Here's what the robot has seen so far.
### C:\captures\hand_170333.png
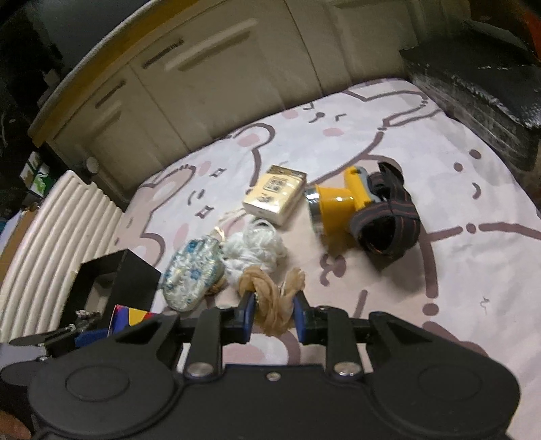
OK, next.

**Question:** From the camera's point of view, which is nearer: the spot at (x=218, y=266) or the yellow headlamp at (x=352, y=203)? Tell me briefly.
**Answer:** The yellow headlamp at (x=352, y=203) is nearer.

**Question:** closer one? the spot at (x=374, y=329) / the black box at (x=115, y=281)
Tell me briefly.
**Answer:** the spot at (x=374, y=329)

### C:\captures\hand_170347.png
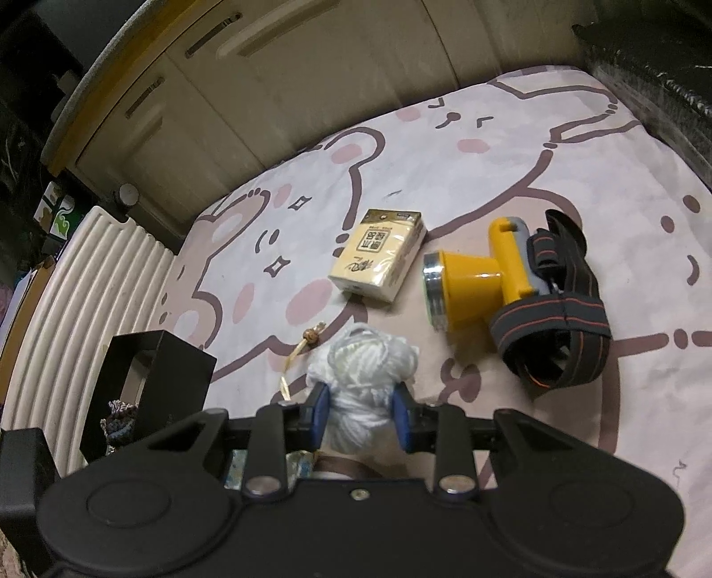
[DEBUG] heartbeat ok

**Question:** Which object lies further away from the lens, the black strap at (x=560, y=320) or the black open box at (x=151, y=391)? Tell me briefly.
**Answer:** That's the black open box.

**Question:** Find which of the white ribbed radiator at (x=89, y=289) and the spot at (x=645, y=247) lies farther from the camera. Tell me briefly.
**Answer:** the white ribbed radiator at (x=89, y=289)

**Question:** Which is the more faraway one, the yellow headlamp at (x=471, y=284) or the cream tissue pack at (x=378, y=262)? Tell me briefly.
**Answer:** I think the cream tissue pack.

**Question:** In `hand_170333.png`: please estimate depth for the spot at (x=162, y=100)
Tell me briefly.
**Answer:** Depth: 474 mm.

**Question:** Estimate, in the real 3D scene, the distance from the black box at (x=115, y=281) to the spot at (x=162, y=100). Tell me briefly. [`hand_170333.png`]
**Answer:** Straight line: 423 mm.

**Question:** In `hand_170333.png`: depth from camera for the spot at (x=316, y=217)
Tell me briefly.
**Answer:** Around 229 mm.

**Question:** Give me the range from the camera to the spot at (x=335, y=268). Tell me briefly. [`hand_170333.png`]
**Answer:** 241 mm.

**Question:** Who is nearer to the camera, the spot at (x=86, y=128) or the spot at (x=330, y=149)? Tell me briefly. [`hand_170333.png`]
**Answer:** The spot at (x=330, y=149) is in front.

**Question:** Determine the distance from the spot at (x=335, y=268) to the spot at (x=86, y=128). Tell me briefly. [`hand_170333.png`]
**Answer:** I get 684 mm.

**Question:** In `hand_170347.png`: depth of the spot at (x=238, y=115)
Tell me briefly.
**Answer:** That's 436 mm.

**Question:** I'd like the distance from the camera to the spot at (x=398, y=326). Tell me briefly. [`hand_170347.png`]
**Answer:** It's roughly 238 mm from the lens.

